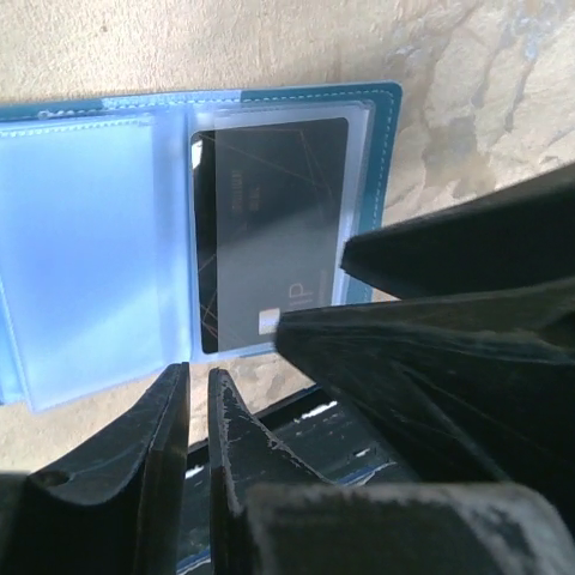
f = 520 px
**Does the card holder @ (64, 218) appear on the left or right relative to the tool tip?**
left

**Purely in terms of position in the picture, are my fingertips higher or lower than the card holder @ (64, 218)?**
lower

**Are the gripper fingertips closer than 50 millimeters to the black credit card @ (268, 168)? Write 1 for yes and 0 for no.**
0

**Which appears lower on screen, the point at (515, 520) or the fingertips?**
the point at (515, 520)

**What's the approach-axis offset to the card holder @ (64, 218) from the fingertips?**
4.2 centimeters

